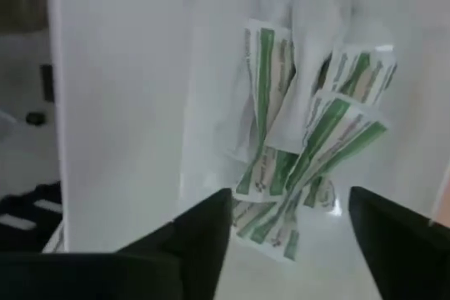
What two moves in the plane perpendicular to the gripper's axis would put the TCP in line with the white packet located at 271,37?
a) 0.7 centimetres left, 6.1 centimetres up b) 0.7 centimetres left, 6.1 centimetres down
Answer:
a)
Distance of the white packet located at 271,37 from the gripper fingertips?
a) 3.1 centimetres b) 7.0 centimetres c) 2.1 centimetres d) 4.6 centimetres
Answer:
b)
